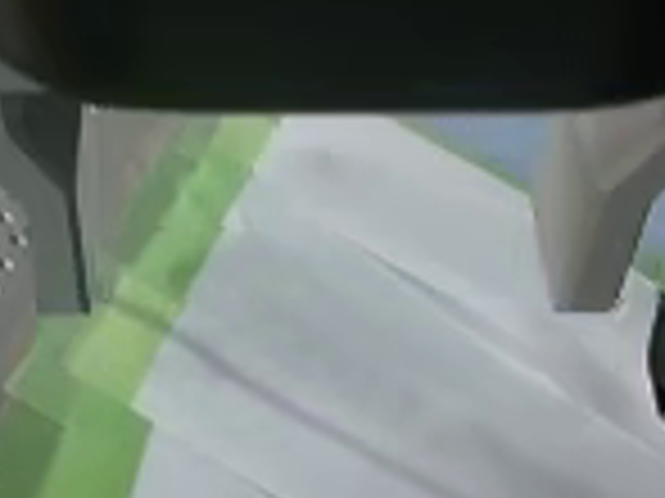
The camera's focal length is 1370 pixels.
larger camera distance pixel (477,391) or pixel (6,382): pixel (477,391)
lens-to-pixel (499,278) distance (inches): 30.5
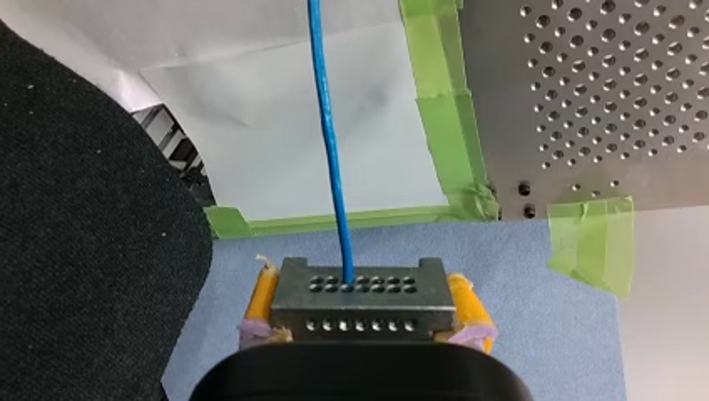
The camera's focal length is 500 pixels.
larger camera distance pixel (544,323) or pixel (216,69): pixel (544,323)
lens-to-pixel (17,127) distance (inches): 16.8
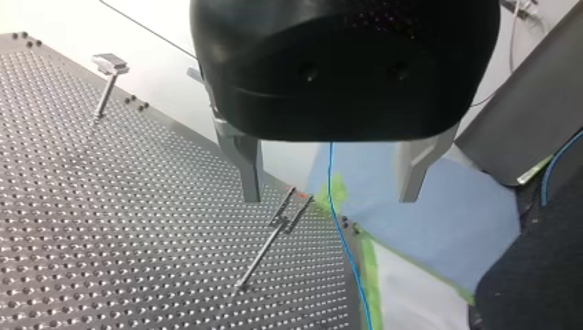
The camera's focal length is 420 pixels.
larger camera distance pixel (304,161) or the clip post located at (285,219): pixel (304,161)
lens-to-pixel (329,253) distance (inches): 30.9
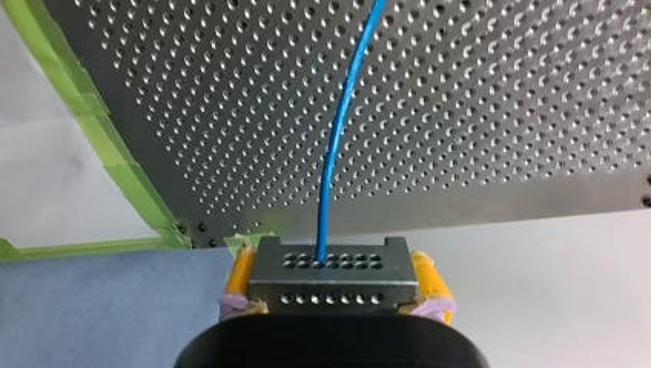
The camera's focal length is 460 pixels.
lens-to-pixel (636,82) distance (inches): 15.3
